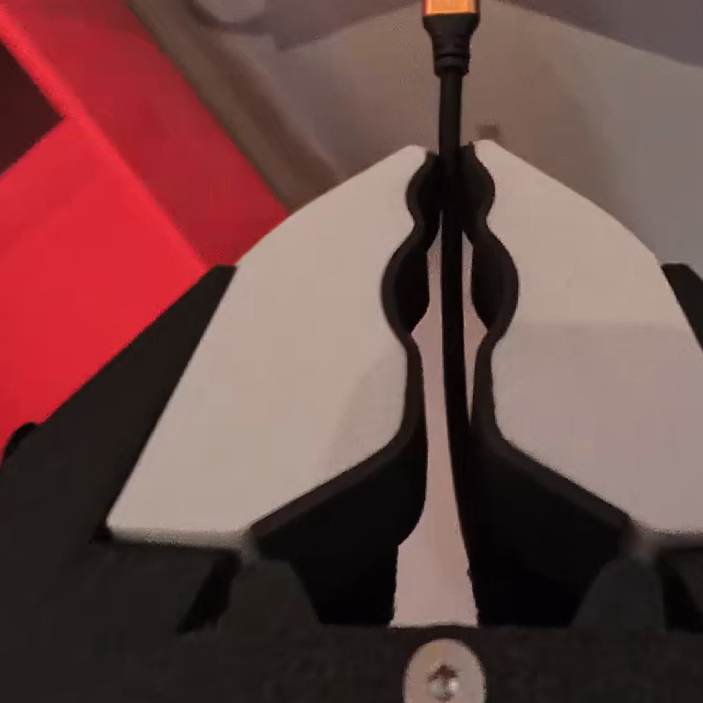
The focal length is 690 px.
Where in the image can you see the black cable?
(450,274)

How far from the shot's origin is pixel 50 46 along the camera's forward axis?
0.614ft

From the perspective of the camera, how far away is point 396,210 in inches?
4.09

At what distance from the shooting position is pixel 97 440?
79mm

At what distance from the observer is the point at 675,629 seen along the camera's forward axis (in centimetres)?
6.3

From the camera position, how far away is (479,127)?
0.248m

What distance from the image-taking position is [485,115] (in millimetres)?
245

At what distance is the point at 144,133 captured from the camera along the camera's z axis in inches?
8.02

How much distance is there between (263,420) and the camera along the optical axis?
7.9 cm
